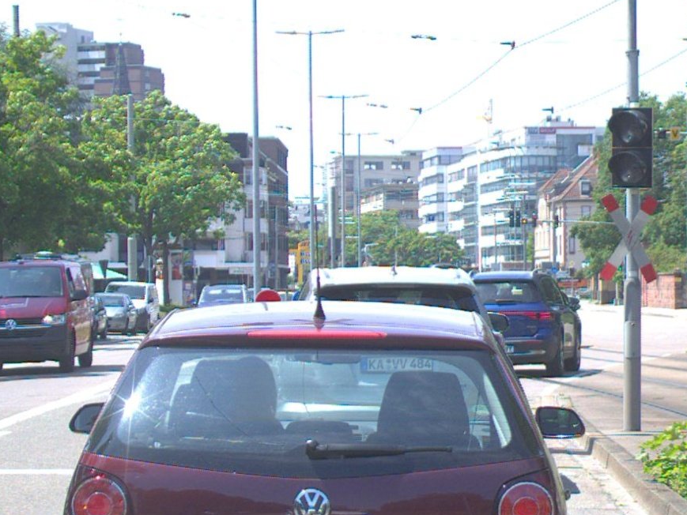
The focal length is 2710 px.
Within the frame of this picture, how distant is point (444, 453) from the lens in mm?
8120

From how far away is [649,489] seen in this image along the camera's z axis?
65.9ft

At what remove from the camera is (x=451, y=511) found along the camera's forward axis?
7611 mm

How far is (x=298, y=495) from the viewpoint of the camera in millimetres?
7521

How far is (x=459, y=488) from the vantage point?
7627 mm

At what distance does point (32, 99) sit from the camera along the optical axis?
3046 inches

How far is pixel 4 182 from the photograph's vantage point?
77.5m

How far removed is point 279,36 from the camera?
198 feet

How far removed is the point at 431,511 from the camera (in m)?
7.60
